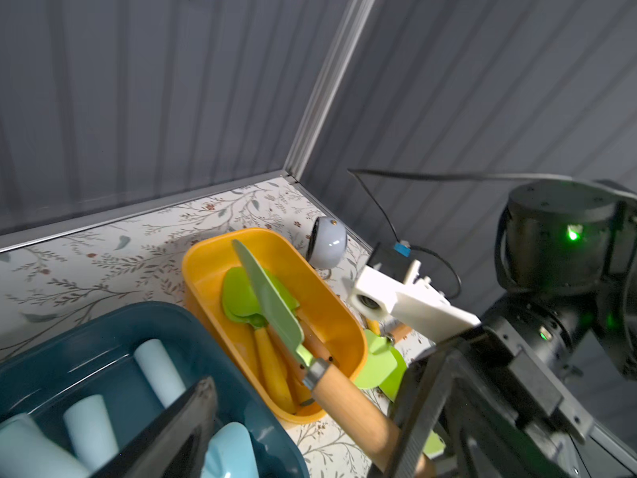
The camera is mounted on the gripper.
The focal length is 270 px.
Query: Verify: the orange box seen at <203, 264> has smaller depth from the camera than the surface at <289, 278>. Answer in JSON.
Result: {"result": true}
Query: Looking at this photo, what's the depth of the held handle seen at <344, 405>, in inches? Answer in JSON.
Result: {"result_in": 6.1}
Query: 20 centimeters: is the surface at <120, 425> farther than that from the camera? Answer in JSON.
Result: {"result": true}
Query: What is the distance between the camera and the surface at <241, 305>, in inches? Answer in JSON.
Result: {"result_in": 14.1}
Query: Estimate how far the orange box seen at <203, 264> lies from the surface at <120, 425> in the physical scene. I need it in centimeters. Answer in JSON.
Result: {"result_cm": 17.5}
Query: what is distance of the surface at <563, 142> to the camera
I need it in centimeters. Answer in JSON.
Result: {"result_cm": 45.0}
